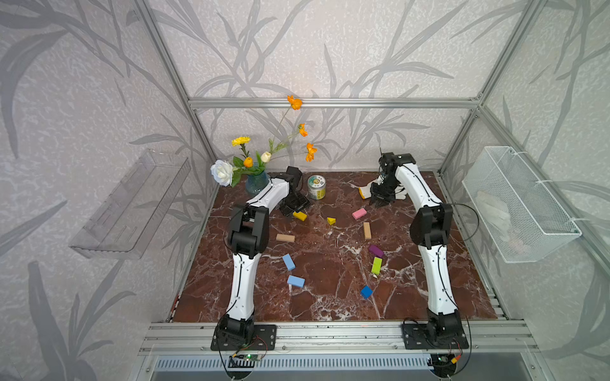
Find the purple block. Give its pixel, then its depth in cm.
(377, 250), 94.8 cm
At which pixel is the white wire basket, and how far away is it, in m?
(524, 215), 0.633 m
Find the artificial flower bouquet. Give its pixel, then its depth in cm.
(224, 172), 76.0 cm
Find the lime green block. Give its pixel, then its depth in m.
(376, 268), 0.894 m
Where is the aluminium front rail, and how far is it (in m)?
(486, 337), 0.766 m
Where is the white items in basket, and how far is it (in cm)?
(495, 211), 78.8 cm
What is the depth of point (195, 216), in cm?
106.0
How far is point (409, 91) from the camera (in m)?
0.951
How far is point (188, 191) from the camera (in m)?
1.004
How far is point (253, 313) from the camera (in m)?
0.683
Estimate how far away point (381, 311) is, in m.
0.807
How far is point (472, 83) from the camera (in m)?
0.919
